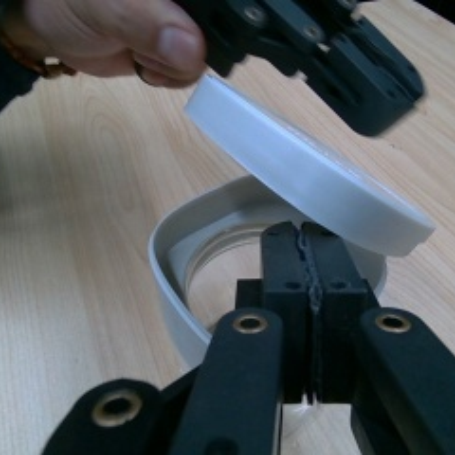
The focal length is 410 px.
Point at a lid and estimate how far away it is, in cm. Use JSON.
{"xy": [294, 165], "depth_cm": 9.1}
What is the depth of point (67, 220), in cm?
28.4
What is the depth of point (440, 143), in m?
0.374
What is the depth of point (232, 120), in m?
0.095
